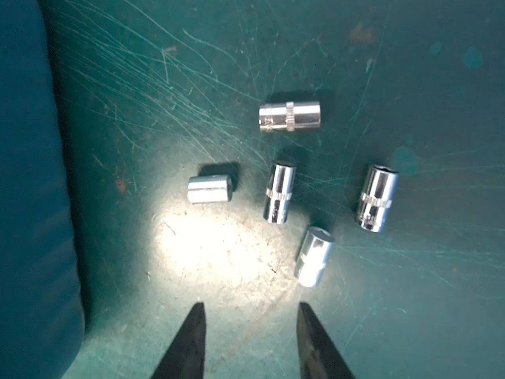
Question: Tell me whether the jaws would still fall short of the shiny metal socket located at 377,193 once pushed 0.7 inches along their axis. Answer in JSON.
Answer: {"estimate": true}

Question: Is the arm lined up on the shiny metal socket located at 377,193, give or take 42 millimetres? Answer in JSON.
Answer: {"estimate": false}

